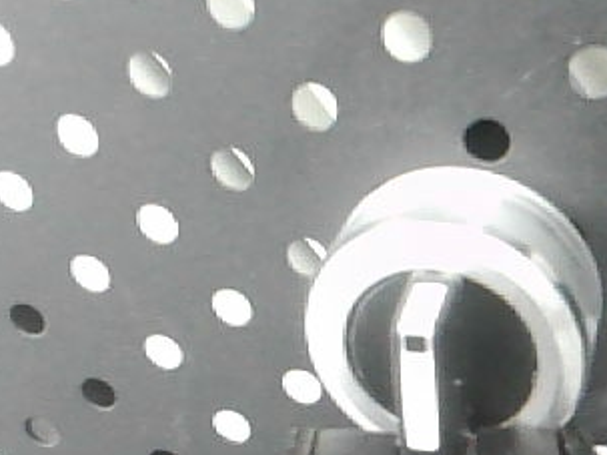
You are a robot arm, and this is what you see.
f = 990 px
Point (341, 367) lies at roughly 5.0 inches from the camera.
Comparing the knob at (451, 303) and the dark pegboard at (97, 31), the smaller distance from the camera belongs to the knob.
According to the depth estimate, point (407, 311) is 4.4 inches from the camera.
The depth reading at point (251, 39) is 5.2 inches.
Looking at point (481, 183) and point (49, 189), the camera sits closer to point (481, 183).
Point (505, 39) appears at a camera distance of 4.7 inches.
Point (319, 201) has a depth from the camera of 5.6 inches.
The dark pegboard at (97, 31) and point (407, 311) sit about 2.4 inches from each other.
